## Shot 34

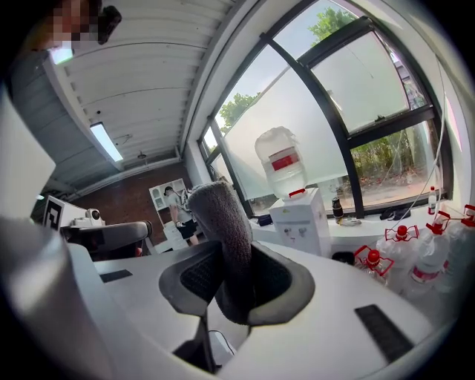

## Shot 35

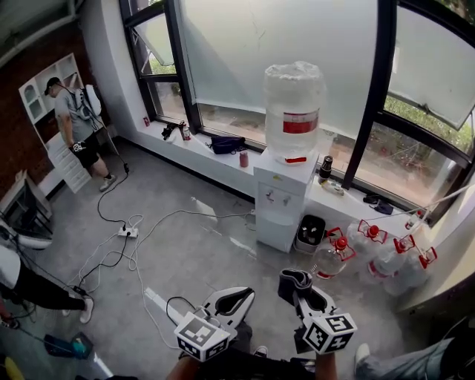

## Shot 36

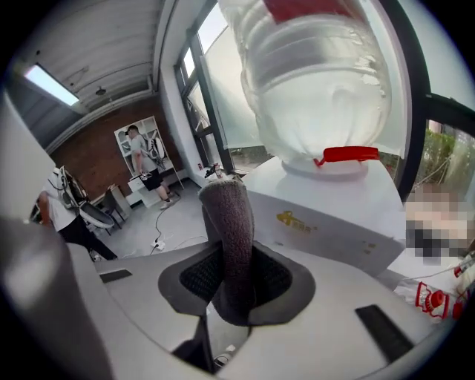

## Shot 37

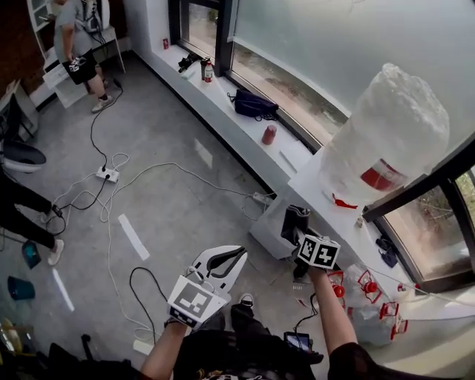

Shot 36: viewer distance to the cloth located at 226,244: 86 millimetres
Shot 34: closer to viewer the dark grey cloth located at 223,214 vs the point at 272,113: the dark grey cloth located at 223,214
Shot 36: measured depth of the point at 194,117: 1871 millimetres
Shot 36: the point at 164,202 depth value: 2154 millimetres
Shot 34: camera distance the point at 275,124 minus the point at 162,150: -1833 millimetres
